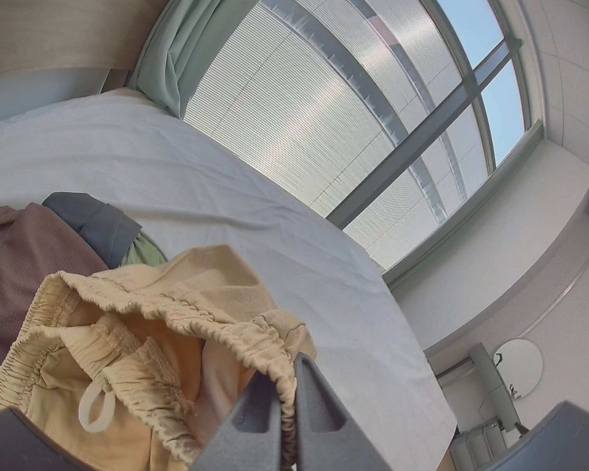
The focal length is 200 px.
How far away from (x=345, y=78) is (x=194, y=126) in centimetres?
88.5

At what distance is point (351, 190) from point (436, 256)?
47.15 inches

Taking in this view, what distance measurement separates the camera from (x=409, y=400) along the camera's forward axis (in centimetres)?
49.0

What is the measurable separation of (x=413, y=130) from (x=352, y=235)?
95.7cm

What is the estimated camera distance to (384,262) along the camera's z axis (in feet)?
6.514

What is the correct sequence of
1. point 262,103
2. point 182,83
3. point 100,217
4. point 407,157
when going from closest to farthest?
point 100,217, point 182,83, point 262,103, point 407,157

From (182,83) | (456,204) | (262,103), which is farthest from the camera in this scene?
(456,204)

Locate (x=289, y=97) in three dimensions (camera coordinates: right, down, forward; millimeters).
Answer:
(-22, -754, 987)

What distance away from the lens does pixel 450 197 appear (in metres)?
1.669

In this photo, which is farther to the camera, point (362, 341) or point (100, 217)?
point (362, 341)

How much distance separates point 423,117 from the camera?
1.250m

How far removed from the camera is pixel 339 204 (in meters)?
1.573

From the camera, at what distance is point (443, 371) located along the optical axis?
1.685 metres

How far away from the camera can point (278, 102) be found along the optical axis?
3.247ft

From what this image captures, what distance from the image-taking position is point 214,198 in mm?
545

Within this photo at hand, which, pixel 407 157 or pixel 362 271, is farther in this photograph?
pixel 407 157

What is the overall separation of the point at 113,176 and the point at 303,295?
525mm

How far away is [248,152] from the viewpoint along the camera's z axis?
1124mm

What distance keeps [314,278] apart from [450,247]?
1902mm

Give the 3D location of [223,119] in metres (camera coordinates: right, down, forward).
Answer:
(-0.372, -0.626, 0.960)

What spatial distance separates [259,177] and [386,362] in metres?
0.981

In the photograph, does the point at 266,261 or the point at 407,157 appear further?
the point at 407,157

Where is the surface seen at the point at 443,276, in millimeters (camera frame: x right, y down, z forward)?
(1494, 384, 1719)
